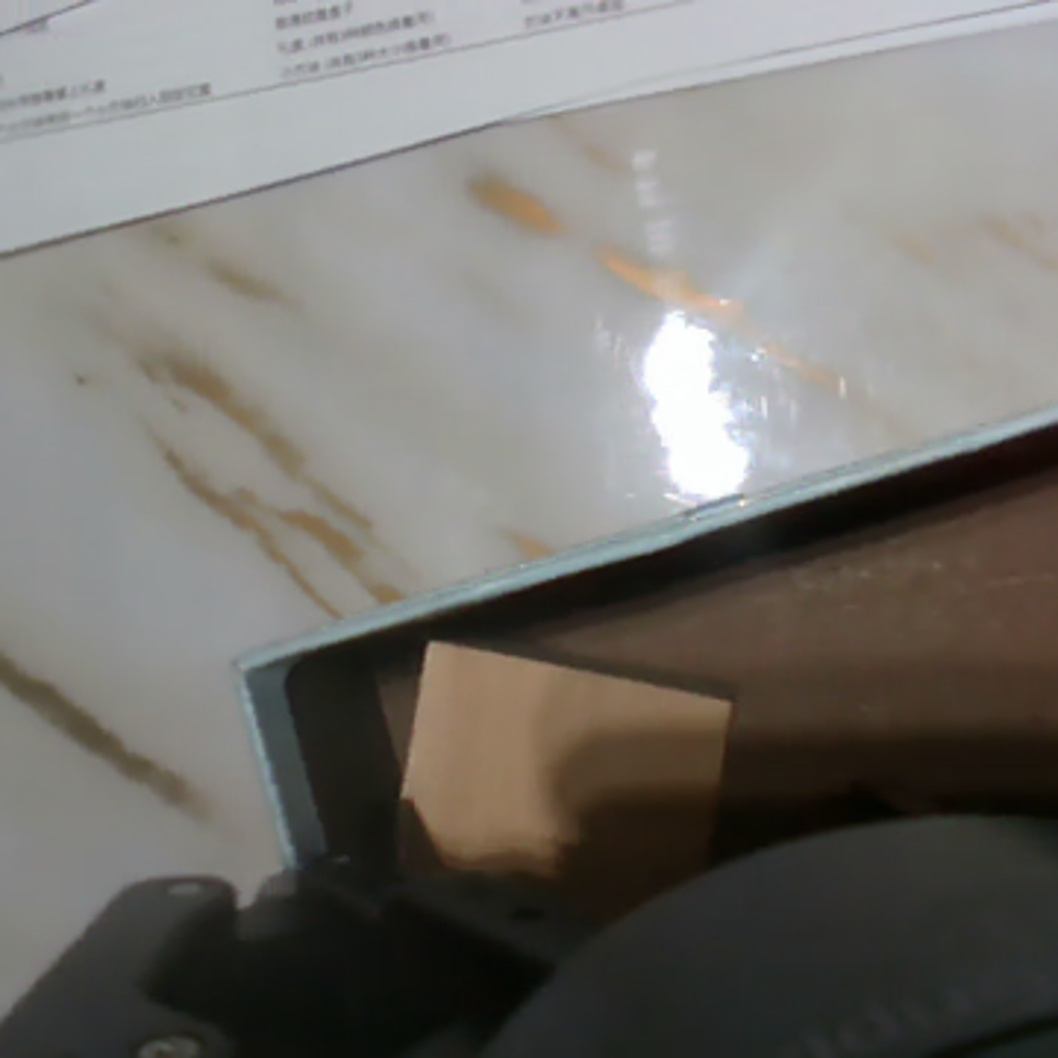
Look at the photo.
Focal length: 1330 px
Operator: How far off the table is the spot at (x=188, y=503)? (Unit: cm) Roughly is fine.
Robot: Its height is 0 cm.
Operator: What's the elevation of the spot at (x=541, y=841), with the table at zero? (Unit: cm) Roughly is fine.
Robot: It's 5 cm up.
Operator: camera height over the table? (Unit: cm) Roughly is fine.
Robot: It's 26 cm up.
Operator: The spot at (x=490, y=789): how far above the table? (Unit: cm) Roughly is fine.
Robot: Its height is 5 cm.
